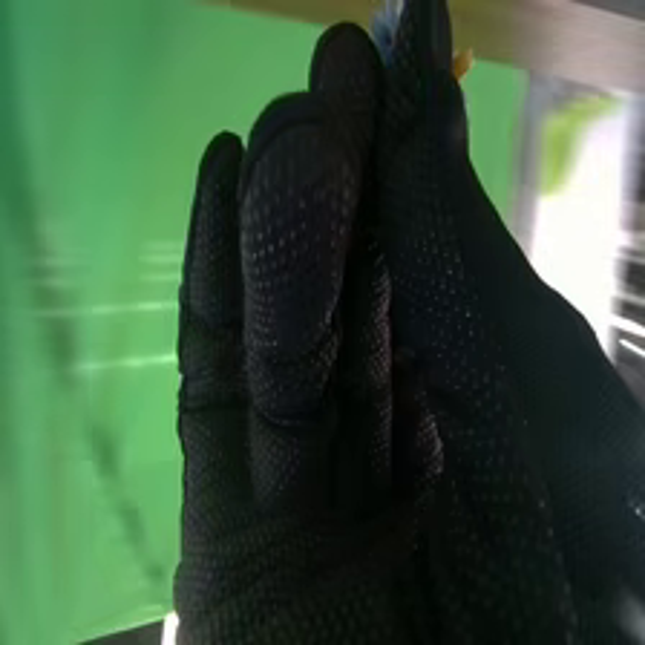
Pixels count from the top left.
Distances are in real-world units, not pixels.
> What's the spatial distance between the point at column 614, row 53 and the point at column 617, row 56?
0.8 centimeters
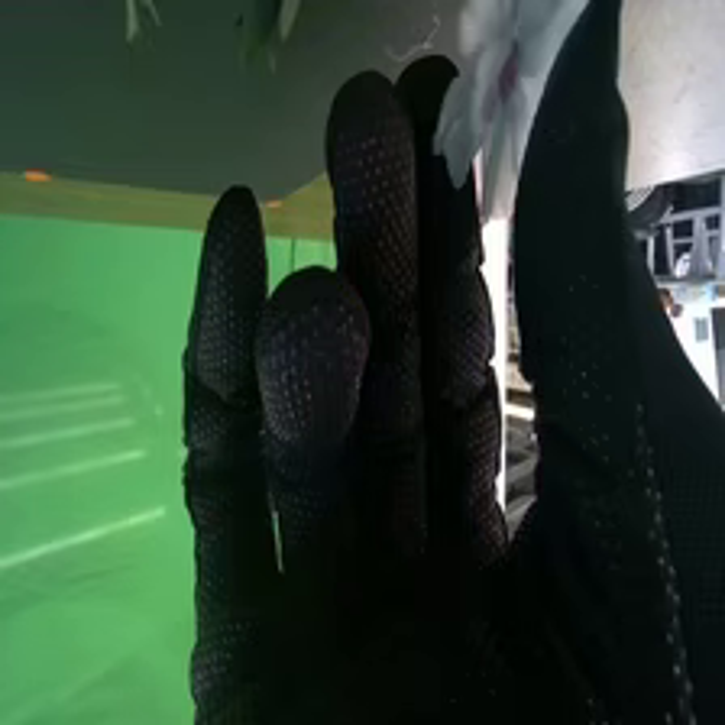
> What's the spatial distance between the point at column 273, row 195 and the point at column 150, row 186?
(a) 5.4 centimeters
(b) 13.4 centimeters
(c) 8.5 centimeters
(c) 8.5 centimeters
